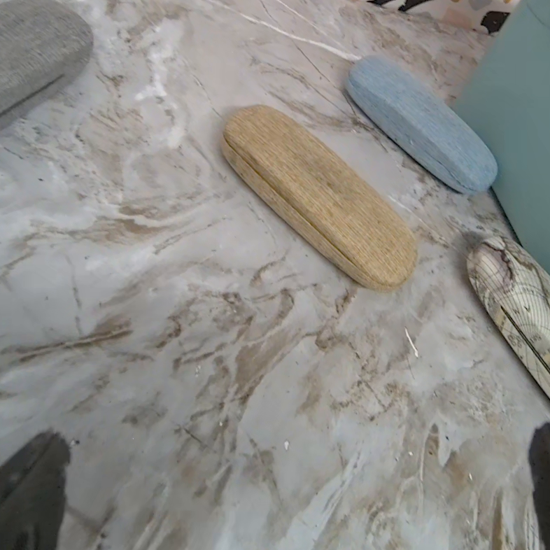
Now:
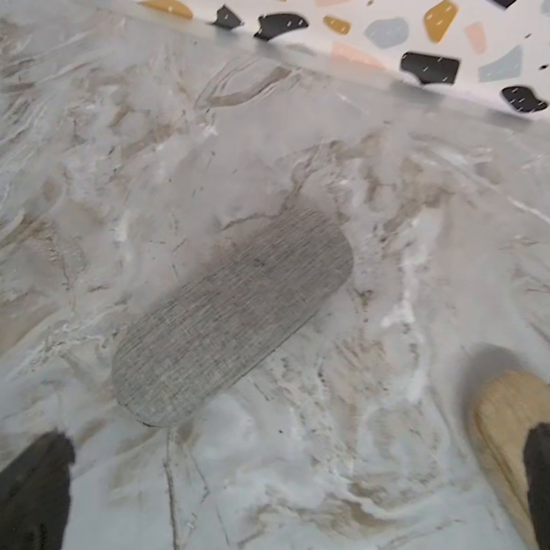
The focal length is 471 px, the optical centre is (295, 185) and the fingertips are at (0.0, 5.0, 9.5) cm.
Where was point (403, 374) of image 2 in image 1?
[161, 130]
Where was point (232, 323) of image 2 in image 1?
out of view
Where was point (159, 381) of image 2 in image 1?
out of view
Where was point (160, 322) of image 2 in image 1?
out of view
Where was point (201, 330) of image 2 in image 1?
out of view
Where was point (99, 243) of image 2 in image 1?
out of view
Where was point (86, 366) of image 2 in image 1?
out of view
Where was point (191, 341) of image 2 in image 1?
out of view
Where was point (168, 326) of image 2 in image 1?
out of view
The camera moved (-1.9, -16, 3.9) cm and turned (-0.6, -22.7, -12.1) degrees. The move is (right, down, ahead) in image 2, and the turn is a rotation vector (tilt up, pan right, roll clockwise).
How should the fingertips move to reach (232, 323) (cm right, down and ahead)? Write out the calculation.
Same point in image 1: out of view, so can't triangulate
Depth ≈ 26.4 cm
Right of the camera ≈ -3.5 cm
Down from the camera ≈ 7.2 cm
From the fingertips = (right, down, depth) - fingertips = (-3.5, 7.2, 26.4) - (0.0, 5.0, 9.5) = (-3.5, 2.2, 16.9) cm
Is that point where the fingertips would close? no
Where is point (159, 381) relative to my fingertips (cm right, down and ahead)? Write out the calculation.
Same point in image 1: out of view, so can't triangulate
Depth ≈ 24.4 cm
Right of the camera ≈ -7.0 cm
Down from the camera ≈ 9.5 cm
From the fingertips = (right, down, depth) - fingertips = (-7.0, 9.5, 24.4) - (0.0, 5.0, 9.5) = (-7.0, 4.5, 14.9) cm
Is that point where the fingertips would close? no
